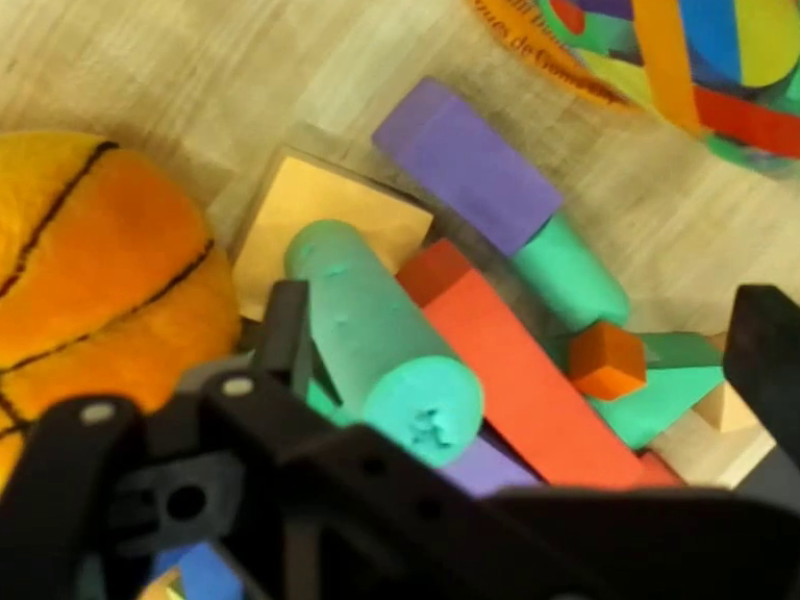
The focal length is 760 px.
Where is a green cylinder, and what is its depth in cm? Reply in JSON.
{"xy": [381, 338], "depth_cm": 23.5}
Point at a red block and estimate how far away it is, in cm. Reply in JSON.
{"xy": [522, 373], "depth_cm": 32.3}
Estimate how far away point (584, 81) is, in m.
0.359
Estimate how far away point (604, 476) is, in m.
0.354
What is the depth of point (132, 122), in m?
0.322
